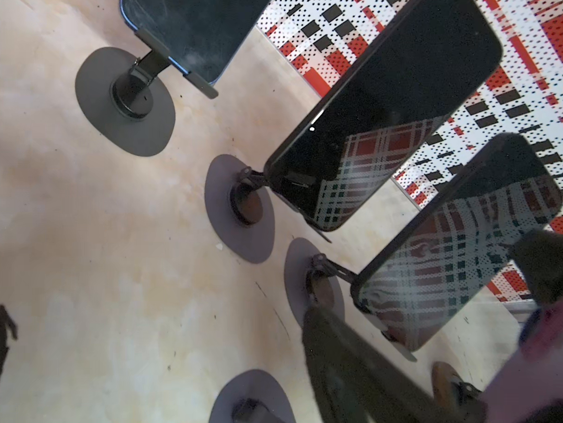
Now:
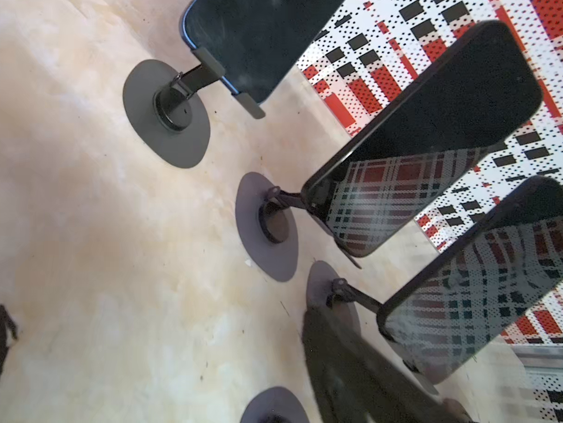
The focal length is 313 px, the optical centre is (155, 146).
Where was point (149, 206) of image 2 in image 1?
[107, 199]
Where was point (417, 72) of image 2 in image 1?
hidden
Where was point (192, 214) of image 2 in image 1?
[155, 202]
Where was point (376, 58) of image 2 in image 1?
[352, 28]
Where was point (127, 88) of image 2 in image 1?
[80, 79]
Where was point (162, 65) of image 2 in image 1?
[120, 52]
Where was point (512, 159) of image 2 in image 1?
[494, 119]
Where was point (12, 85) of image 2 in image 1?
out of view
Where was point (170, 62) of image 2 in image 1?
[128, 48]
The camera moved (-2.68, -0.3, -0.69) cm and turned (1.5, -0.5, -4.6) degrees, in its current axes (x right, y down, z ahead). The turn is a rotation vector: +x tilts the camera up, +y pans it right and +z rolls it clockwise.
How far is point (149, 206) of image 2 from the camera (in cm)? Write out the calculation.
Match in image 1: (107, 199)
Lens distortion: small
Without the rotation = (107, 199) rotated by (-1.5, 0.5, 4.6) degrees = (105, 203)
Parallax in x = 105 - 149 = -44 px
Pixels from centre = 105 - 155 = -50 px
Depth = (focal length * move right - pixels from centre * move ahead) / parallax = (313 * (-2.68) - (-50) * (-0.69)) / (-44) = (-838.84 - 34.5) / (-44) = -873.34 / (-44) = 19.8 cm
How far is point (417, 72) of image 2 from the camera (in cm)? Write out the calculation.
Match in image 1: hidden, so can't triangulate
Estimated depth: about 46.1 cm
